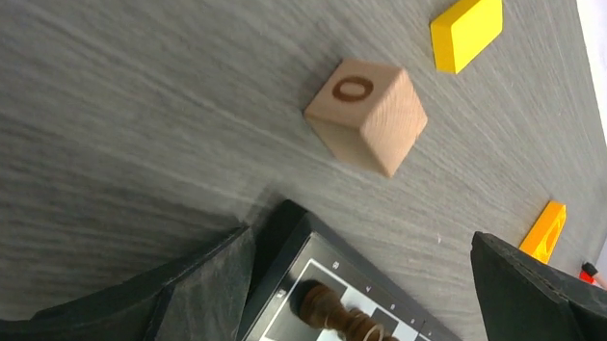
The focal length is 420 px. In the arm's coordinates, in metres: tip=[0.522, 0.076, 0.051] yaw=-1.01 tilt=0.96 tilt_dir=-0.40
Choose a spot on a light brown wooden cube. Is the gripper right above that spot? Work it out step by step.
Light brown wooden cube: at (365, 116)
Spot straight below the gripper: (320, 220)
Gap right in the picture ≈ 0.006 m
Gap up in the picture ≈ 0.042 m
Picture right, in the arm's axes = (cos(yaw), sin(yaw)) = (cos(-1.01), sin(-1.01)) = (0.532, -0.847)
Picture up, in the arm's axes = (-sin(yaw), cos(yaw)) = (0.847, 0.532)
Move = gap right × picture right + gap up × picture up = 0.006 × (0.532, -0.847) + 0.042 × (0.847, 0.532) = (0.039, 0.017) m
Goal = tip + move = (0.522, 0.076) + (0.039, 0.017) = (0.561, 0.093) m
Distance to move = √(0.039² + 0.017²) = 0.043 m
Lined up (within 0.02 m)? 0.043 ≥ 0.02, so no
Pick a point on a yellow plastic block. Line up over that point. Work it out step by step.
Yellow plastic block: at (464, 29)
Spot straight below the gripper: (320, 220)
Gap right in the picture ≈ 0.093 m
Gap up in the picture ≈ 0.068 m
Picture right, in the arm's axes = (cos(yaw), sin(yaw)) = (cos(-1.01), sin(-1.01)) = (0.532, -0.847)
Picture up, in the arm's axes = (-sin(yaw), cos(yaw)) = (0.847, 0.532)
Move = gap right × picture right + gap up × picture up = 0.093 × (0.532, -0.847) + 0.068 × (0.847, 0.532) = (0.107, -0.043) m
Goal = tip + move = (0.522, 0.076) + (0.107, -0.043) = (0.629, 0.033) m
Distance to move = √(0.107² + (-0.043)²) = 0.115 m
Lined up before moving (within 0.02 m)? 0.115 ≥ 0.02, so no
